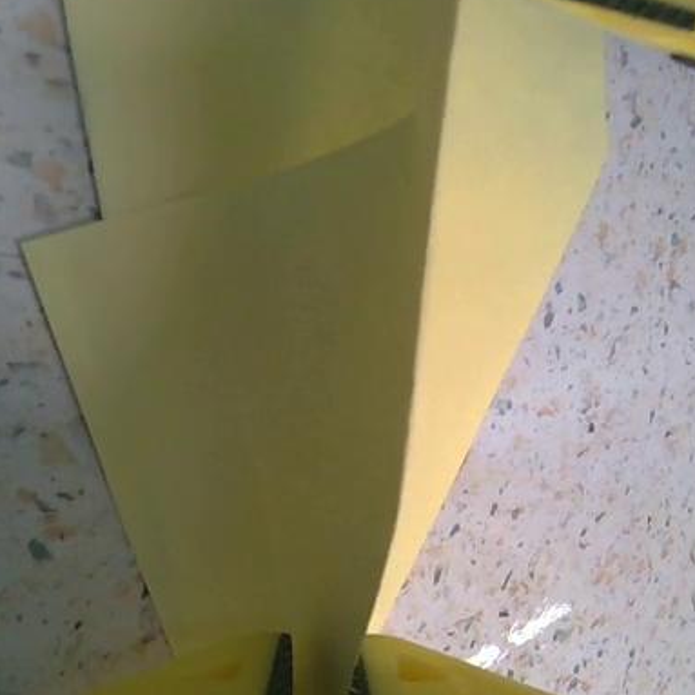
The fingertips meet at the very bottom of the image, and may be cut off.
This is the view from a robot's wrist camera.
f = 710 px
**The paper at (349,162): lateral and vertical shift needed to align the TCP? Tell me briefly.**
Go 0.3 centimetres right and 6.1 centimetres up.

**Determine the axial distance between the fingertips and the paper at (349,162). Tell me briefly.**
1.8 centimetres from the fingertips.

